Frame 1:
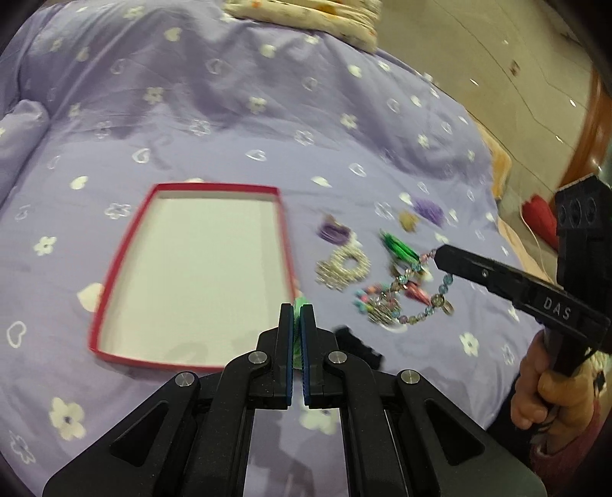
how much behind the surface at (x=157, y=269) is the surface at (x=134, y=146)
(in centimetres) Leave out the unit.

11.4

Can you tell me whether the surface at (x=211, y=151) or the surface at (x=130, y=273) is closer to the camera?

surface at (x=130, y=273)

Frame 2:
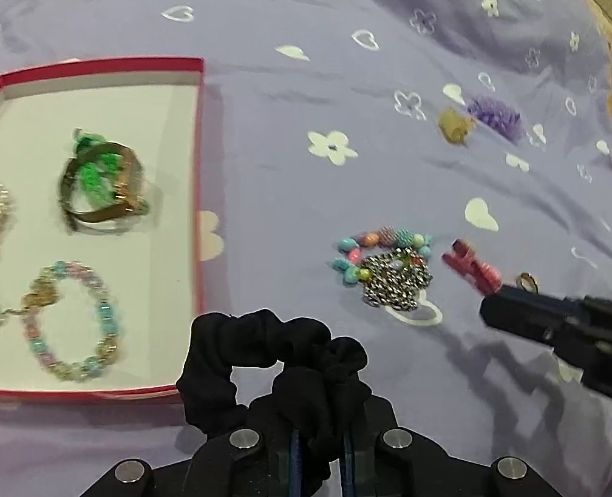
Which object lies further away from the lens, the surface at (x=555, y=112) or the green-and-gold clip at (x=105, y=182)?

surface at (x=555, y=112)

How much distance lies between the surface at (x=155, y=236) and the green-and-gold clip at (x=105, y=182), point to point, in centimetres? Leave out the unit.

5.4

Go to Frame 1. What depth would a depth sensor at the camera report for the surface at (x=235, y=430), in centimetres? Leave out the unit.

4.7

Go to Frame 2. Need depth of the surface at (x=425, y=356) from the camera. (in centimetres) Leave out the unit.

20.0

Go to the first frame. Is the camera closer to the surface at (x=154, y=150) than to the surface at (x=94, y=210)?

no

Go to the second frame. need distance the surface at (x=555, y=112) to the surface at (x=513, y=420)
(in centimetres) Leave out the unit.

66.3

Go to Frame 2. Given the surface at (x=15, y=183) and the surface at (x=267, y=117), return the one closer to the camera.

surface at (x=15, y=183)

